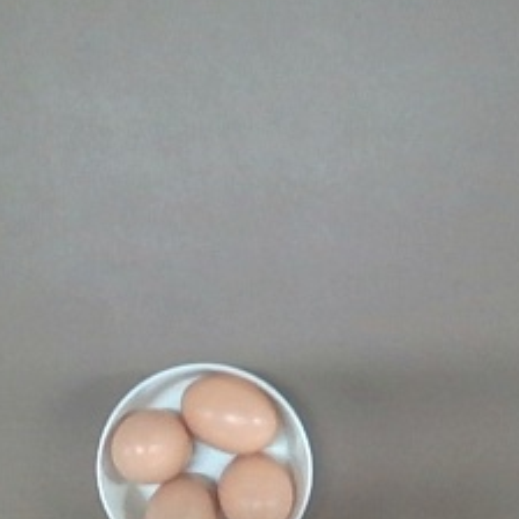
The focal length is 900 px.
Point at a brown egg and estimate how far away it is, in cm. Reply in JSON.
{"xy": [230, 415], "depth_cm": 49.4}
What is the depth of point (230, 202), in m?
0.520
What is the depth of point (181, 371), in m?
0.503
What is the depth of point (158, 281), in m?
0.528
